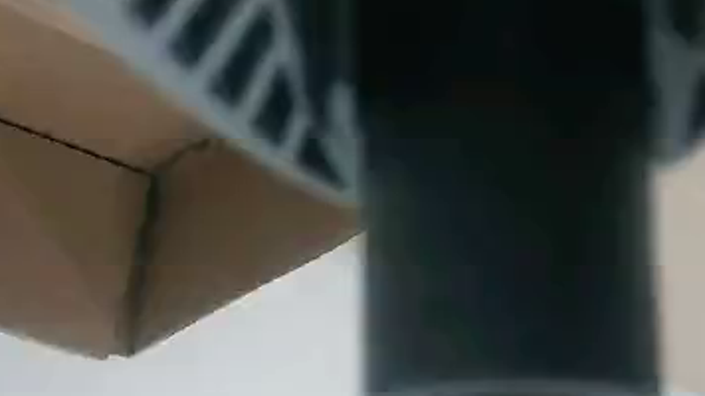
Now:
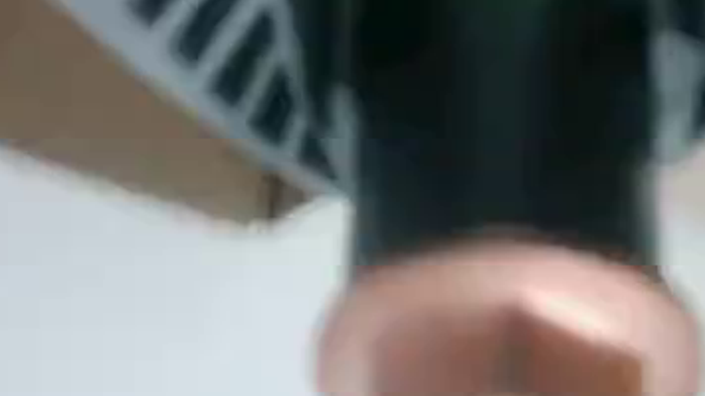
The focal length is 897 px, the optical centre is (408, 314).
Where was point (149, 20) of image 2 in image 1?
on the gripper
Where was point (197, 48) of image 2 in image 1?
on the gripper
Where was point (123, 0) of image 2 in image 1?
on the gripper
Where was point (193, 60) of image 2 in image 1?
on the gripper
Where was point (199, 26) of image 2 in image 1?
on the gripper
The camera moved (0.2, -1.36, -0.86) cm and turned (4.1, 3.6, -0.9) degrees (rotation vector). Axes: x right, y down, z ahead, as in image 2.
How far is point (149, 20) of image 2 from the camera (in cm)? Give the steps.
Same point in image 1: it moves with the camera, so can't triangulate
Estimated depth ≈ 9.4 cm
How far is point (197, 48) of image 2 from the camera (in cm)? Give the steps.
Same point in image 1: it moves with the camera, so can't triangulate
Estimated depth ≈ 10.3 cm
